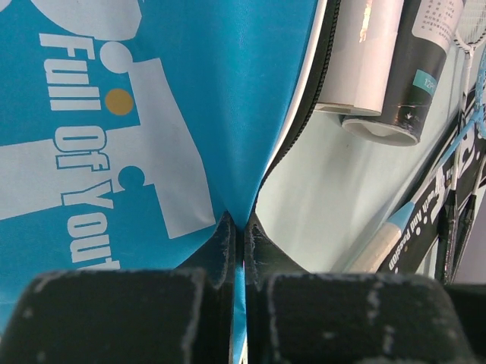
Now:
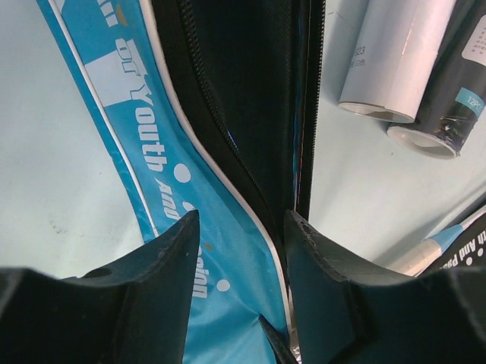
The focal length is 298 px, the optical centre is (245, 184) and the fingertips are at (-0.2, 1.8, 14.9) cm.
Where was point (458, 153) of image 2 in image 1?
[419, 139]
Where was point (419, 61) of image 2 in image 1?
[383, 45]
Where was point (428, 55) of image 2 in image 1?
[391, 37]
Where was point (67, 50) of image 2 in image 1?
out of view
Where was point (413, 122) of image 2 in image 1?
[378, 115]
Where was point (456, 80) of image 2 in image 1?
[409, 61]
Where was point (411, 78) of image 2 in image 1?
[377, 67]
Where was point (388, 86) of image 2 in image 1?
[353, 79]
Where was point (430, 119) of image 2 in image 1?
[391, 108]
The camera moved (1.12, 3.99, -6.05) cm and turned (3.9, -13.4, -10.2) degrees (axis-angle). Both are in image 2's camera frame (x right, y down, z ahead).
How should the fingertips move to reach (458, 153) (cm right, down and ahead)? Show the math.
Same point in image 1: (419, 139)
Lens distortion: small
Without the rotation = (419, 139) rotated by (-3.9, 13.4, 10.2) degrees = (533, 197)
Disparity in x = 533 - 458 = 75 px
Pixels from centre = 533 - 245 = 288 px
Depth = (focal length · move right - pixels from centre · move ahead) / disparity = (298 · 1.12 - 288 · (-6.05)) / 75 = (333.76 - (-1742.4)) / 75 = 2076.16 / 75 = 27.7 cm
Right of the camera ≈ 20.1 cm
Down from the camera ≈ -2.9 cm
From the fingertips = (right, down, depth) - fingertips = (20.1, -2.9, 27.7) - (-0.2, 1.8, 14.9) = (20.3, -4.7, 12.8) cm
If I closed now, would that point be between the fingertips? no
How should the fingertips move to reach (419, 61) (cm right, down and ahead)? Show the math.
Same point in image 1: (383, 45)
Lens distortion: small
Without the rotation = (383, 45) rotated by (-3.9, 13.4, 10.2) degrees = (499, 85)
Disparity in x = 499 - 419 = 80 px
Pixels from centre = 499 - 245 = 254 px
Depth = (focal length · move right - pixels from centre · move ahead) / disparity = (298 · 1.12 - 254 · (-6.05)) / 80 = (333.76 - (-1536.7)) / 80 = 1870.46 / 80 = 23.4 cm
Right of the camera ≈ 13.9 cm
Down from the camera ≈ -9.8 cm
From the fingertips = (right, down, depth) - fingertips = (13.9, -9.8, 23.4) - (-0.2, 1.8, 14.9) = (14.1, -11.6, 8.5) cm
If I closed now, would that point be between the fingertips? no
